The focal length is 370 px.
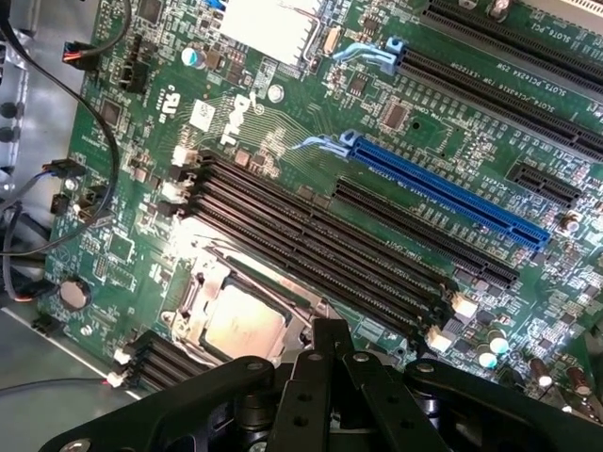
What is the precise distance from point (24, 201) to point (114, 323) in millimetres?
110

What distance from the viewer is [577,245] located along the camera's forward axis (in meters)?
0.158

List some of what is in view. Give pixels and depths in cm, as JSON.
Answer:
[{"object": "cpu", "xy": [244, 324], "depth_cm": 20.7}, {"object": "green board", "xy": [282, 123], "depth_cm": 18.1}]

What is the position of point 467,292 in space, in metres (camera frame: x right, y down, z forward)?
(0.079, 0.030, 0.176)

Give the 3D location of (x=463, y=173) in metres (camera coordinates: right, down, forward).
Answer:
(0.072, -0.025, 0.164)

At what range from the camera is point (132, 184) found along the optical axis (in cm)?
21.4

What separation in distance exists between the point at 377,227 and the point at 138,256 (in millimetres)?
145

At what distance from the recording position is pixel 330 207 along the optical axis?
0.605 feet

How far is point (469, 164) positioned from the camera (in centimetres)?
16.2

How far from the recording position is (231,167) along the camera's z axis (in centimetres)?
18.8

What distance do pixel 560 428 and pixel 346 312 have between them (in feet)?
0.405

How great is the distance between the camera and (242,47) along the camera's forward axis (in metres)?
0.177

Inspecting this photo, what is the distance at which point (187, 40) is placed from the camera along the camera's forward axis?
7.21 inches

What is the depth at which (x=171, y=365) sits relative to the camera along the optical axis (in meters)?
0.236

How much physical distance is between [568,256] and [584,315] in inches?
1.15

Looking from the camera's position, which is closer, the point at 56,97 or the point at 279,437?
the point at 279,437

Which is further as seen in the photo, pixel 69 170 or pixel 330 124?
pixel 69 170

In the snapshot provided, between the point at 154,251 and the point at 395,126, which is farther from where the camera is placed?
the point at 154,251
